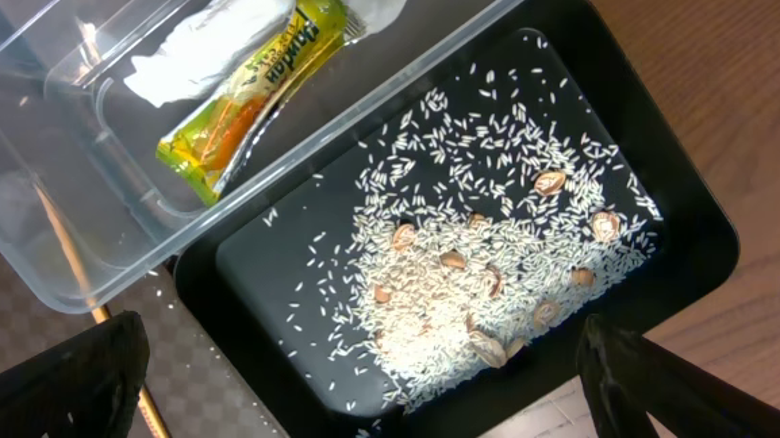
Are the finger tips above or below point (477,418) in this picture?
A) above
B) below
A) above
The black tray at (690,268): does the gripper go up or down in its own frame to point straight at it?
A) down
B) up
A) down
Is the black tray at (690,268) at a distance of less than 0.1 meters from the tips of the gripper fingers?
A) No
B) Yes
A) No
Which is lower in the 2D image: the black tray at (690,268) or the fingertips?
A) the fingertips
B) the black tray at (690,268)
A) the fingertips
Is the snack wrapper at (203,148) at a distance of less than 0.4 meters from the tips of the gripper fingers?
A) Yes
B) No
A) Yes
